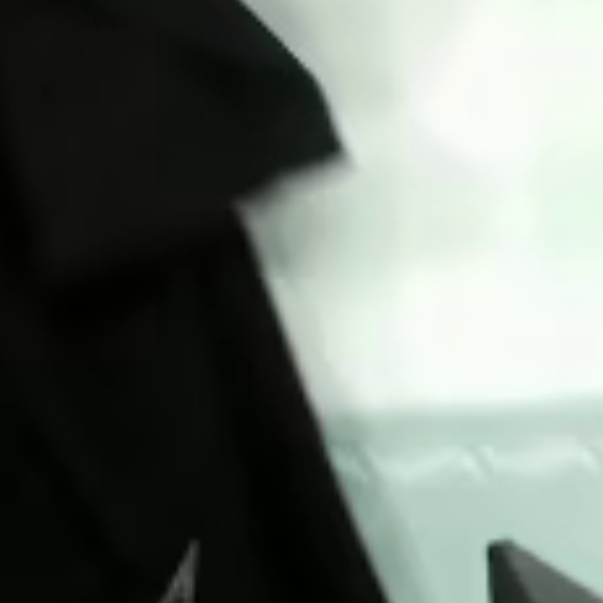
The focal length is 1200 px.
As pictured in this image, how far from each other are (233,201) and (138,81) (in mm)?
44

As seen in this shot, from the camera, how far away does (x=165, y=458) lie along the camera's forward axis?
0.373 m

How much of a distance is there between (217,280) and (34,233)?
0.056m

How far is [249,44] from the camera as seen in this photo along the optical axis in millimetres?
343

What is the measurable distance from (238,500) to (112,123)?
4.77 inches

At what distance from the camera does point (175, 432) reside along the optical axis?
1.217ft

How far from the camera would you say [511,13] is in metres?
0.345

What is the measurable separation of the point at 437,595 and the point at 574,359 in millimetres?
91

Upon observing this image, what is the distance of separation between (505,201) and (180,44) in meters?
0.105

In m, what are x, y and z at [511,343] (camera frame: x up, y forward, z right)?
(-0.013, 0.362, 0.064)

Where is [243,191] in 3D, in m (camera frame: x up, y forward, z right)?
(0.032, 0.349, -0.017)

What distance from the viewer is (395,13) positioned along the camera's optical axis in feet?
1.161

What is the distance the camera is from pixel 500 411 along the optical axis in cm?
36.7

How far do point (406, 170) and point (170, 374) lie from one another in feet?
0.311

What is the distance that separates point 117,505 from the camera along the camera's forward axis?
0.376m

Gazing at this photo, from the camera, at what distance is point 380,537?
0.387 m

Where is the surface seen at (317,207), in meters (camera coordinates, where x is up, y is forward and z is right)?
(0.029, 0.371, 0.005)

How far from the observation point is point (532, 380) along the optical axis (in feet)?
1.189
